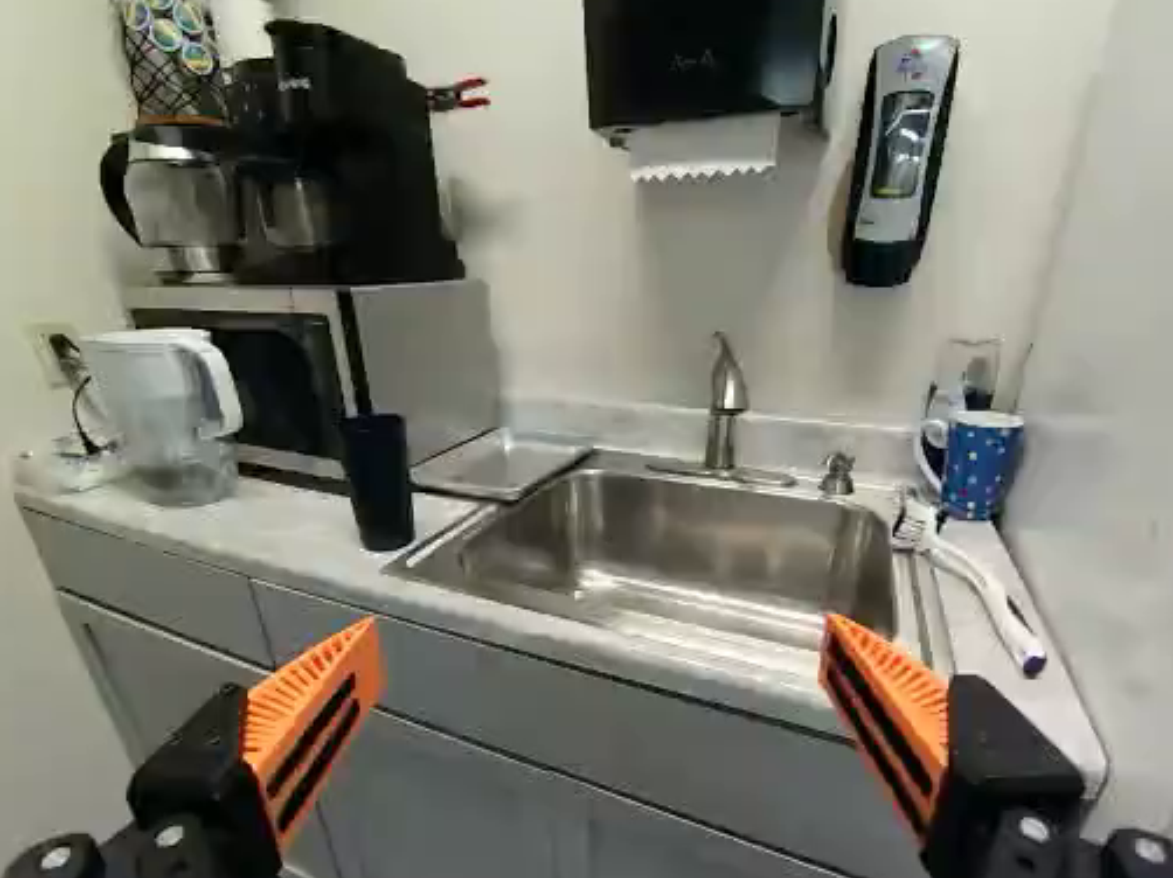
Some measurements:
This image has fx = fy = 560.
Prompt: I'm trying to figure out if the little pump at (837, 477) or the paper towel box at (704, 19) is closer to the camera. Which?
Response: the paper towel box

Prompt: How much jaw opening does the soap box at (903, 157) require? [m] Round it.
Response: ~0.11 metres

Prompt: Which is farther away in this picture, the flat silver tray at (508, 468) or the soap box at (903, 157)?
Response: the flat silver tray

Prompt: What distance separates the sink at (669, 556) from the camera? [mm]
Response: ~948 millimetres

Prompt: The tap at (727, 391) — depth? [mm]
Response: ~926 millimetres

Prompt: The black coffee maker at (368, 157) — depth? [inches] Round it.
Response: ~32 inches

